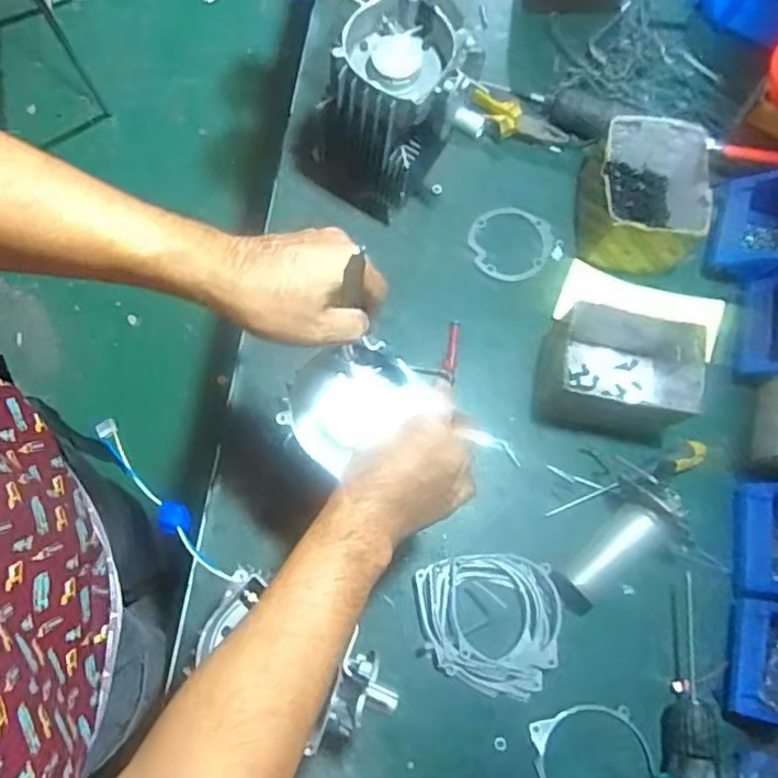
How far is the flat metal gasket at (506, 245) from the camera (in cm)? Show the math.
Opposite edges: (466, 245), (557, 245)
Real span ≈ 11.3 cm
Span in pixels = 557 - 466 = 91 px
Focal length ≈ 650 px
Distance = focal length × real span / span in pixels = 650 × 11.3 / 91 = 80.7 cm
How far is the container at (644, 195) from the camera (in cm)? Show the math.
Opposite edges: (642, 115), (642, 275)
Real span ≈ 19.0 cm
Span in pixels = 275 - 115 = 160 px
Distance = focal length × real span / span in pixels = 650 × 19.0 / 160 = 77.2 cm
